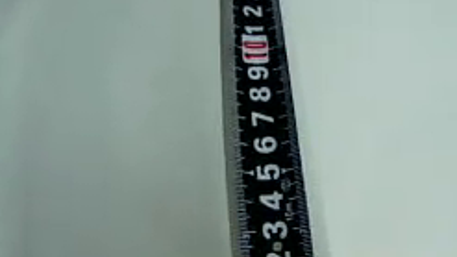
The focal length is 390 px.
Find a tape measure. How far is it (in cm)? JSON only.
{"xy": [272, 237], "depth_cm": 12.1}
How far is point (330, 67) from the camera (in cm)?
16.2
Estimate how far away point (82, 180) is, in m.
0.147
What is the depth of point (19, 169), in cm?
15.0
